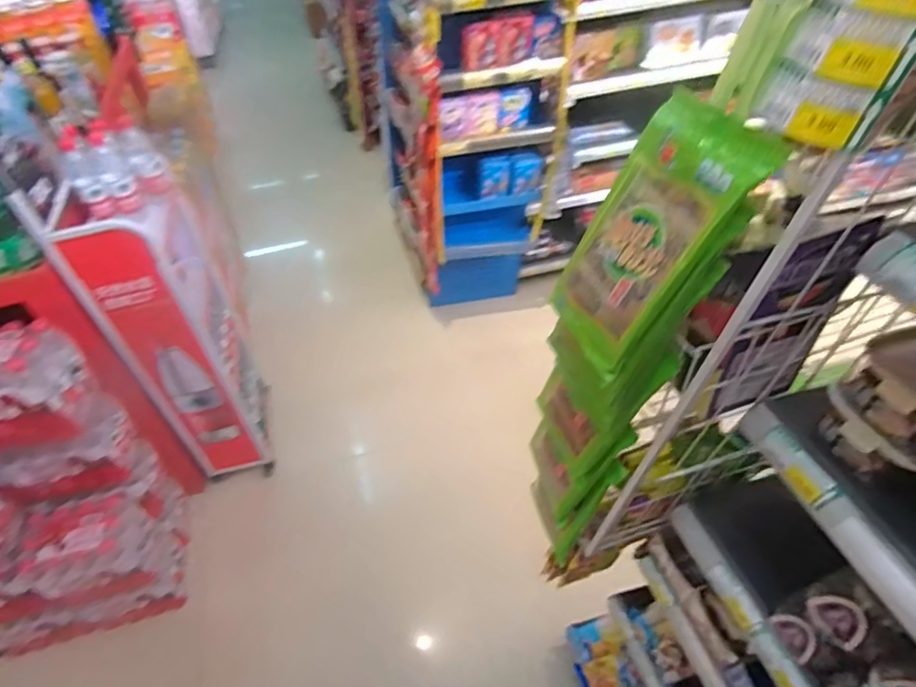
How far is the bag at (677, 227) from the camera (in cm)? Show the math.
Opposite edges: (738, 116), (566, 329)
Physical size ≈ 26.3 cm
Apparent size = sqrt((738 - 566)^2 + (329 - 116)^2) = 274 px
Focal length ≈ 520 px
Distance from the camera = focal length * physical size / apparent size = 520 * 26.3 / 274 = 49.9 cm
